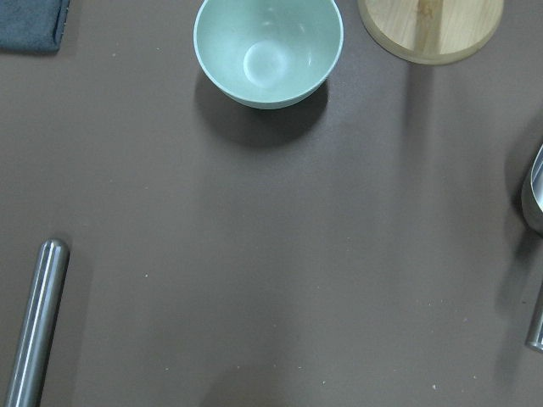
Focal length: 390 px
Compute the depth of the spot at pixel (456, 62) in camera coordinates. (Unit: mm) Digits only.
Answer: 402
Under 200 mm from the camera, the spot at pixel (460, 61)?
Answer: no
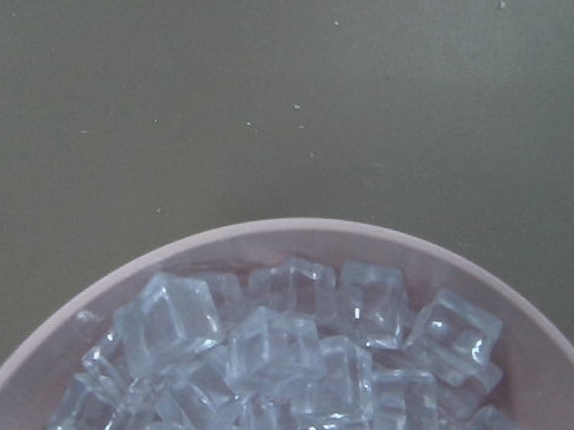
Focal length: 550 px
Compute the depth of the spot at pixel (278, 104) in camera coordinates. (Unit: mm) Digits only.
Answer: 265
Under 300 mm from the camera, the spot at pixel (205, 406)?
Answer: yes
